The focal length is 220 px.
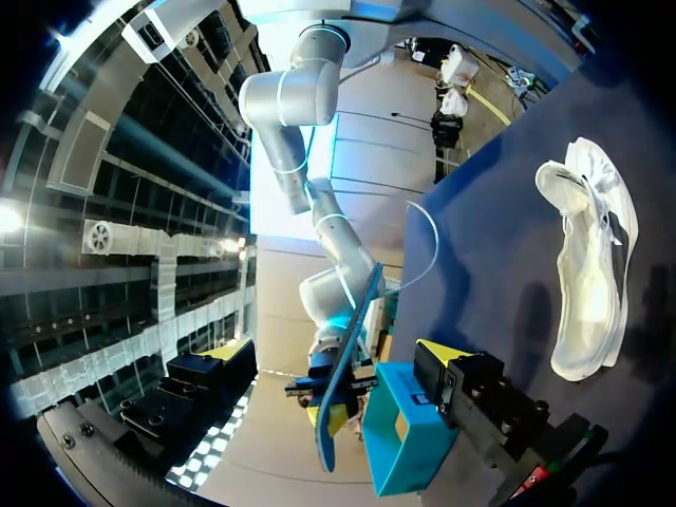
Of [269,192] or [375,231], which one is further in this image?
[375,231]

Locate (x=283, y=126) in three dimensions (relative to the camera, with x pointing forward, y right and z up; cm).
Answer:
(37.6, -10.3, 26.1)

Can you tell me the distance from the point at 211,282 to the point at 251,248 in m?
1.490

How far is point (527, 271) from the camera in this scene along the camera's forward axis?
284mm

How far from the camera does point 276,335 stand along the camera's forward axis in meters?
2.519

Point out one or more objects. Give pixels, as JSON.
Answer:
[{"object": "shoe", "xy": [592, 265]}]

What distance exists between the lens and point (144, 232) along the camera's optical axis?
9.113 ft

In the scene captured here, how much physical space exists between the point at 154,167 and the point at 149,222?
1041 millimetres

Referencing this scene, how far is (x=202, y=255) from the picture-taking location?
15.008 feet

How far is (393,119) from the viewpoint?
2049 mm

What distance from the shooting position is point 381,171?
2122mm

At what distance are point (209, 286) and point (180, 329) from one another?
5.003ft

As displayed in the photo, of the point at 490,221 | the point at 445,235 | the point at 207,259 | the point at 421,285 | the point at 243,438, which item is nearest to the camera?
the point at 490,221

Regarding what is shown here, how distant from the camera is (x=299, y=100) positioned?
31.6 cm

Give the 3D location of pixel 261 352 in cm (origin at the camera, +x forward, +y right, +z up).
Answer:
(257.5, -95.4, -119.8)

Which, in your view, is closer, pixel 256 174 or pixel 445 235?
pixel 445 235

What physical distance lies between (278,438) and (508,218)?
252.2 centimetres

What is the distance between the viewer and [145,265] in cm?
305.5
